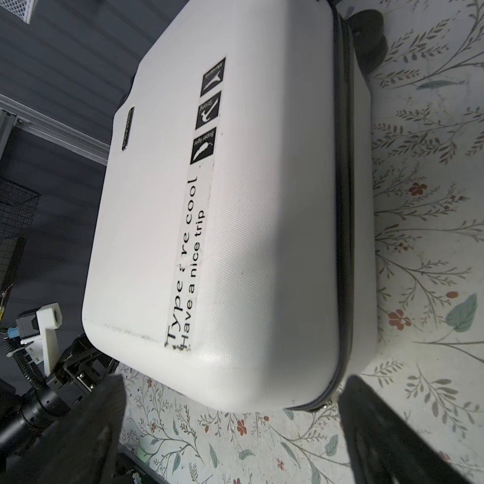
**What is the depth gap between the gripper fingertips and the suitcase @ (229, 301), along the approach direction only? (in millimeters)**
59

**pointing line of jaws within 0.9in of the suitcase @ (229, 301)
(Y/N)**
Y

